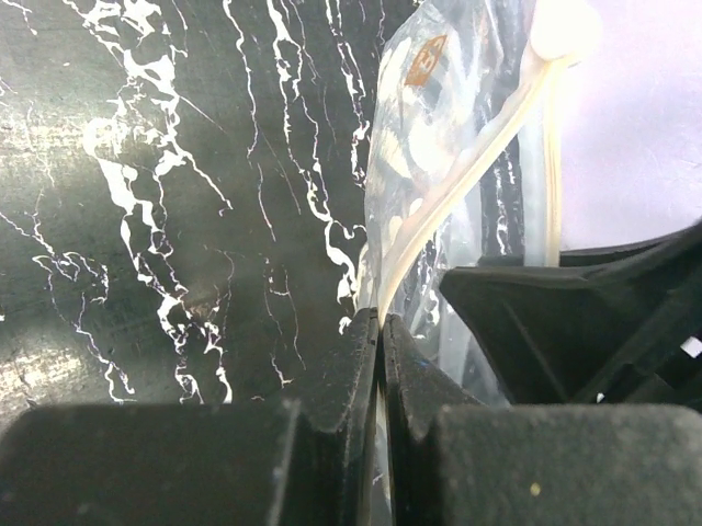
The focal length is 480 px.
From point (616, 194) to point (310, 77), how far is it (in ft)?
1.525

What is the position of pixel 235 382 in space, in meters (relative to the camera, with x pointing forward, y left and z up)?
(0.320, 0.076, -0.080)

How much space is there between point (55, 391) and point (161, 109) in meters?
0.164

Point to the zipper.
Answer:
(456, 181)

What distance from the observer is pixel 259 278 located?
0.331 meters

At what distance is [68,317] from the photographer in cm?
25.4

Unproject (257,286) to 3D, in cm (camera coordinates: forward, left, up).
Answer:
(33.0, 6.3, -1.6)

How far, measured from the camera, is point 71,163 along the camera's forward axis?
254 millimetres

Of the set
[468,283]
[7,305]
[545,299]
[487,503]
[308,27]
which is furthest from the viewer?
[308,27]

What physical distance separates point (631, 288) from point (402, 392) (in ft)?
0.304

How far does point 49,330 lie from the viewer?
9.79 inches

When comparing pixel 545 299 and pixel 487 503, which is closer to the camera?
pixel 487 503

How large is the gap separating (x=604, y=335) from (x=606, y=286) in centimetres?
1.6

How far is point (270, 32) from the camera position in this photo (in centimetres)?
33.4

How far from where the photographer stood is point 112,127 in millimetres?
267

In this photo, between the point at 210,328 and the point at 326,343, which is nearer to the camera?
the point at 210,328

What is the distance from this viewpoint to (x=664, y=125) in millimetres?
555

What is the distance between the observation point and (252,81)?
32.5cm
